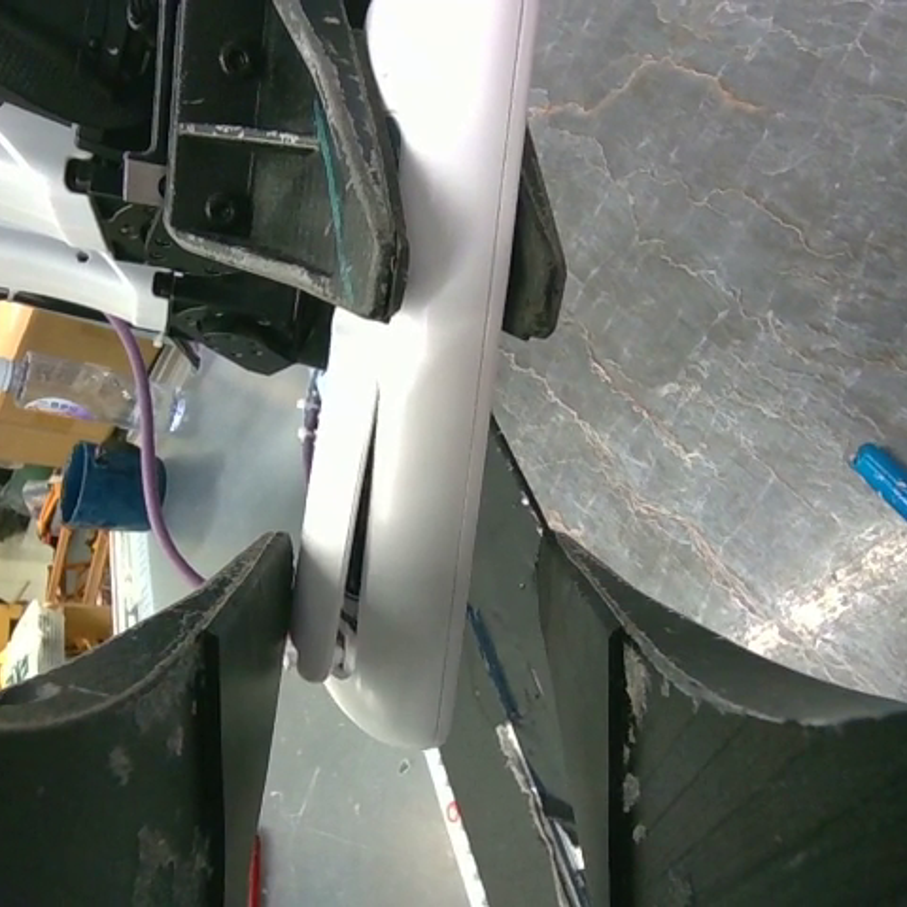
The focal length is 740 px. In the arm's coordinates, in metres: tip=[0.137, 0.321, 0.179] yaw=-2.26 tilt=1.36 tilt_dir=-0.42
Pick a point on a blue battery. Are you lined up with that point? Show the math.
Blue battery: at (883, 471)
Where the gripper would land if lowered straight down: (412, 545)
Error right in the picture ≈ 0.038 m
Error up in the picture ≈ 0.038 m
Picture right, in the arm's axes = (cos(yaw), sin(yaw)) = (cos(-2.26), sin(-2.26)) = (-0.636, -0.772)
Picture up, in the arm's axes = (-sin(yaw), cos(yaw)) = (0.772, -0.636)
Move = error right * picture right + error up * picture up = 0.038 * (-0.636, -0.772) + 0.038 * (0.772, -0.636) = (0.005, -0.054) m
Goal = tip + move = (0.137, 0.321) + (0.005, -0.054) = (0.142, 0.267) m
Length of the move = sqrt(0.005^2 + (-0.054)^2) = 0.054 m
Lined up (within 0.02 m)? 0.054 >= 0.02, so no
